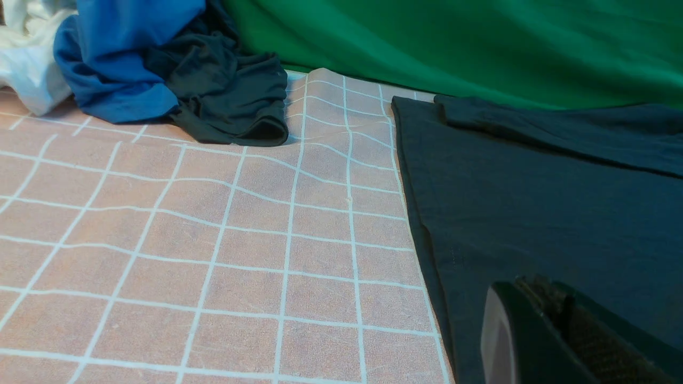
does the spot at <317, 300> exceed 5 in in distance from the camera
yes
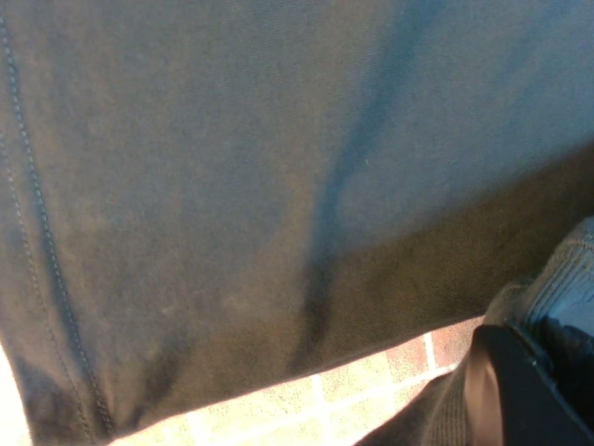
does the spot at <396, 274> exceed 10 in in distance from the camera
no
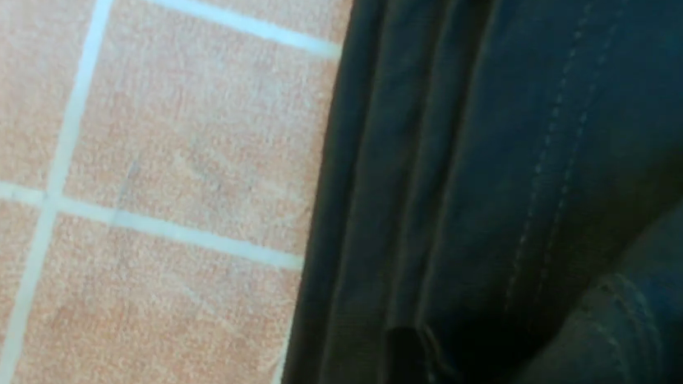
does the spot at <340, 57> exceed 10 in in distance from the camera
no
